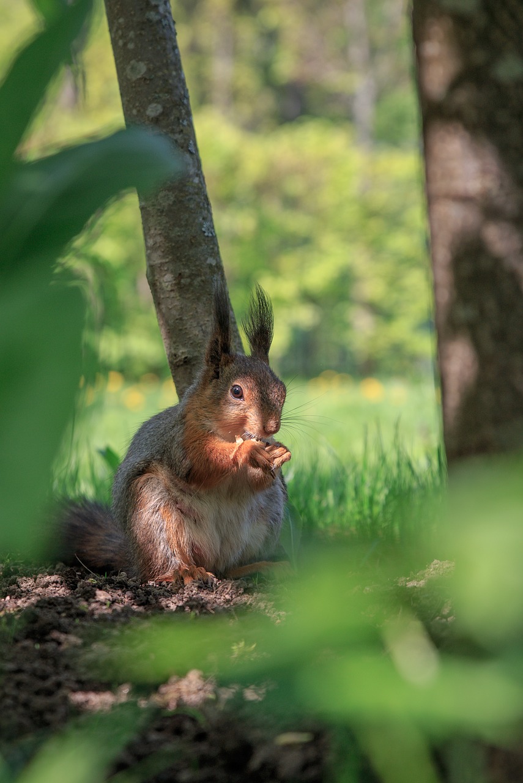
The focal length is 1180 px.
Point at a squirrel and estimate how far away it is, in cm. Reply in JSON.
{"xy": [197, 470], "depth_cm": 81.6}
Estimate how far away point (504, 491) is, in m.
0.429
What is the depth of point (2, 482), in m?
0.441
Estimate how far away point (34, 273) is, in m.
0.441
